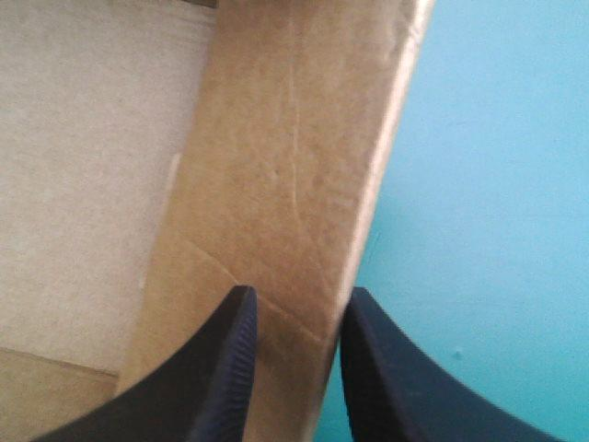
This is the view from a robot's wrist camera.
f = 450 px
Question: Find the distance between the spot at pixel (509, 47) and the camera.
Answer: 7.4 inches, roughly.

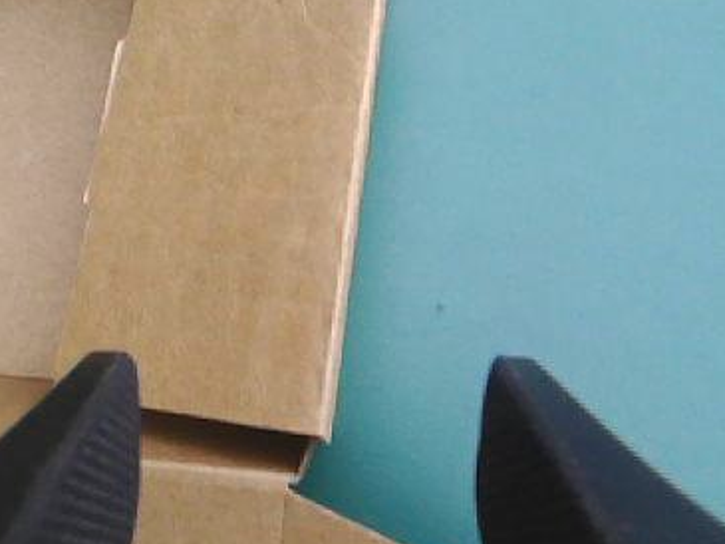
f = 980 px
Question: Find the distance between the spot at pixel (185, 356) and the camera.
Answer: 10.6 inches, roughly.

